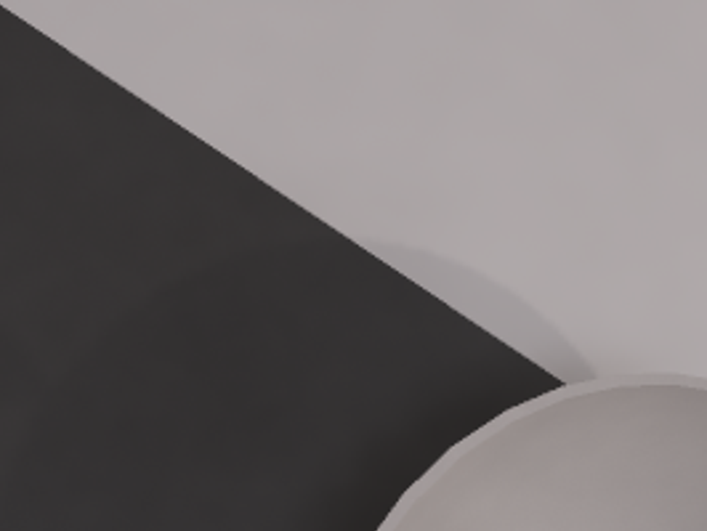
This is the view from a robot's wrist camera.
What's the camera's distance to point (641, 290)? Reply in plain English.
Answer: The z-distance from the camera to point (641, 290) is 25.9 cm.
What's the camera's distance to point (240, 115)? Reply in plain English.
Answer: The z-distance from the camera to point (240, 115) is 25.8 cm.
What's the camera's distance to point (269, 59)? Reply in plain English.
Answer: The z-distance from the camera to point (269, 59) is 26.5 cm.
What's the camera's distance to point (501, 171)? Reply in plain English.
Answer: The z-distance from the camera to point (501, 171) is 26.5 cm.
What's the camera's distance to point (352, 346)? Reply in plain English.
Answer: The z-distance from the camera to point (352, 346) is 24.0 cm.
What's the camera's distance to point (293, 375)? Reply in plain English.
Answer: The z-distance from the camera to point (293, 375) is 23.5 cm.
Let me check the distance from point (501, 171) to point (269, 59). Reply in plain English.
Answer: The real-world distance between point (501, 171) and point (269, 59) is approximately 8.4 cm.
